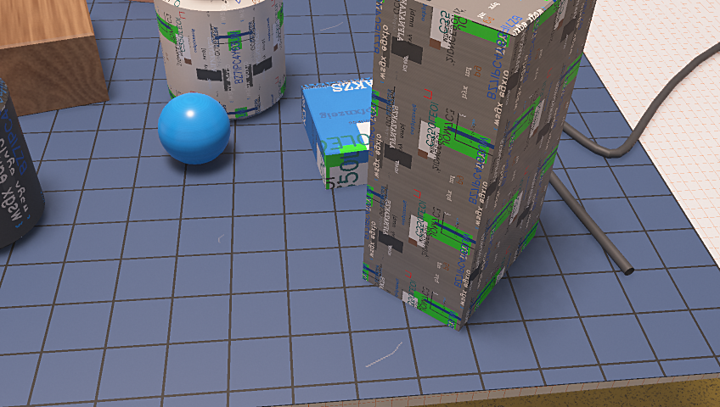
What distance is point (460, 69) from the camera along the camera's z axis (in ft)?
0.92

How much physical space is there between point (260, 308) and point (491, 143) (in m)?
0.15

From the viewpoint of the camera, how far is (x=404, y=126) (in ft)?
1.03

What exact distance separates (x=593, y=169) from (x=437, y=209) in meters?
0.18

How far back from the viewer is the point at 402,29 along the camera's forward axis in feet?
0.94

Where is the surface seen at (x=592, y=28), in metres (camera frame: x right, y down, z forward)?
(0.187, -0.141, 0.604)

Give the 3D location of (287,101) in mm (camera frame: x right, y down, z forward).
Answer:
(-50, -70, 512)

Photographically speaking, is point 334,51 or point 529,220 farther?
point 334,51

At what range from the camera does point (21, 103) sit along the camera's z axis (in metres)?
0.48

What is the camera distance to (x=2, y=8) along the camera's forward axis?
0.49 meters

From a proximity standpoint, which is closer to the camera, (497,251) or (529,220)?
(497,251)

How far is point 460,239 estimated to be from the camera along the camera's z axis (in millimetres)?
331

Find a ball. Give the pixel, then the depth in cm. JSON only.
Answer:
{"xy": [194, 128], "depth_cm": 42.9}

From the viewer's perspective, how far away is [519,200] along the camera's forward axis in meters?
0.36

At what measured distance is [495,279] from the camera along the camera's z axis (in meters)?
0.39

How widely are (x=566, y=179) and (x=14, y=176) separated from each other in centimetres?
31.3

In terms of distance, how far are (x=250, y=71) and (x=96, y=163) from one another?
0.360 feet

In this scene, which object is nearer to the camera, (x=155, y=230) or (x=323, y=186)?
(x=155, y=230)
